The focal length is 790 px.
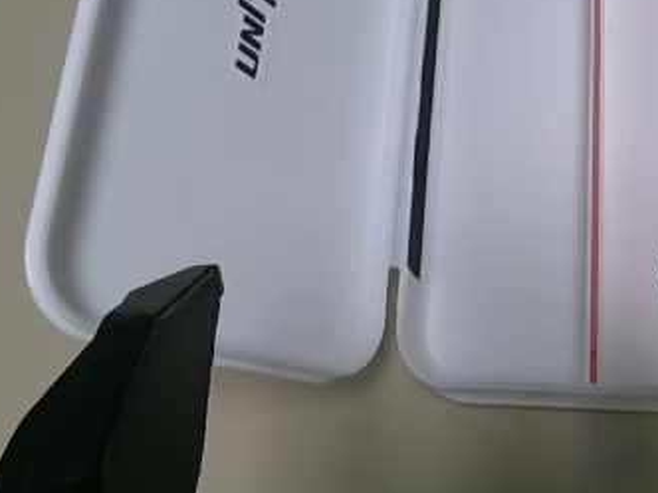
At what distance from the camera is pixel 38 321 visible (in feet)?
0.869

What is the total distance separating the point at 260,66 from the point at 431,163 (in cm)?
5.3

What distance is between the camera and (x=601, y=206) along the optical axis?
195 mm

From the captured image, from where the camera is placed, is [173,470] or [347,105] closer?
[173,470]

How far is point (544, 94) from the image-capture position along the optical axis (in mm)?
210

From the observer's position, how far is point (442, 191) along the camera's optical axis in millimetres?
212

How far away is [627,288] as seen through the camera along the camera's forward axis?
0.186 m

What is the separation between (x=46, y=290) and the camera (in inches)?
6.16

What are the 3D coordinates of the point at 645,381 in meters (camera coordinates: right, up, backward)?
(0.074, -0.032, -0.178)

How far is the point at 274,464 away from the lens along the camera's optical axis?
214 millimetres

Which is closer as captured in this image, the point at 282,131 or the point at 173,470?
the point at 173,470

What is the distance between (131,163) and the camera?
0.175 metres

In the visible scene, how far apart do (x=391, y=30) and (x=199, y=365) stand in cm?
14.3

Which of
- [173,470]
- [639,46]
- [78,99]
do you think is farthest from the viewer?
[639,46]

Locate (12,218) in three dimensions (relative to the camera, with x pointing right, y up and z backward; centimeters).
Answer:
(-11.2, 1.0, -28.5)

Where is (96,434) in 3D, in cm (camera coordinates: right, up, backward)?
(-2.4, -2.0, -8.4)

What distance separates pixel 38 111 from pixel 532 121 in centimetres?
18.5

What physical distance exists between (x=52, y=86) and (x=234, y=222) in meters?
0.147

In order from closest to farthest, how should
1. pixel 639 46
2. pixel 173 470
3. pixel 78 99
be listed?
1. pixel 173 470
2. pixel 78 99
3. pixel 639 46

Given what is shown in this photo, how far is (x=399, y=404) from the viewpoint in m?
0.204

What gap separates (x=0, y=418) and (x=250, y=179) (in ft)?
0.430

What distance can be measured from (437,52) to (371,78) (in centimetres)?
2.1
